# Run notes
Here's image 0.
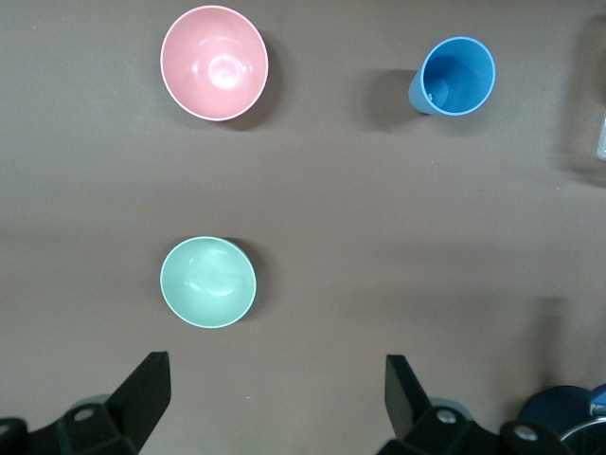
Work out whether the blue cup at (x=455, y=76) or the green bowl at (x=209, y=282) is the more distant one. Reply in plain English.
Comparing how far the blue cup at (x=455, y=76) and the green bowl at (x=209, y=282) are from the camera, the farther is the green bowl.

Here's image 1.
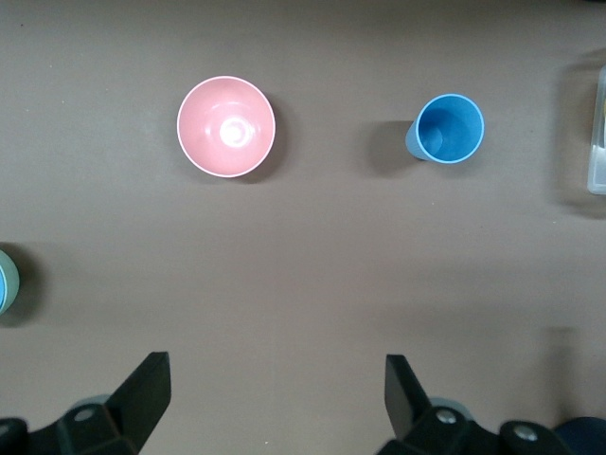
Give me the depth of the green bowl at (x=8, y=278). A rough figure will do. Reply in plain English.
The camera sees the green bowl at (x=8, y=278) at a depth of 547mm.

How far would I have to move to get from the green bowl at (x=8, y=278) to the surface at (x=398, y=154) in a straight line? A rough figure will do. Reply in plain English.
In the real scene, the green bowl at (x=8, y=278) and the surface at (x=398, y=154) are separated by 618mm, point to point.

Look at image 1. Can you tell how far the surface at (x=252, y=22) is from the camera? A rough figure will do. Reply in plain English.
The distance between the camera and the surface at (x=252, y=22) comes out to 537mm.

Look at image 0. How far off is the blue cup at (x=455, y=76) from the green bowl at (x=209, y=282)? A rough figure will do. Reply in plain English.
distance from the green bowl at (x=209, y=282) to the blue cup at (x=455, y=76) is roughly 450mm

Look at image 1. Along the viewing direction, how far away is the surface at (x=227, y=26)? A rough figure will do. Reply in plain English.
The picture puts the surface at (x=227, y=26) at a depth of 539mm.

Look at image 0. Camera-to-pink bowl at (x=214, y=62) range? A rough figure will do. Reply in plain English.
The estimated depth of the pink bowl at (x=214, y=62) from the camera is 497mm.

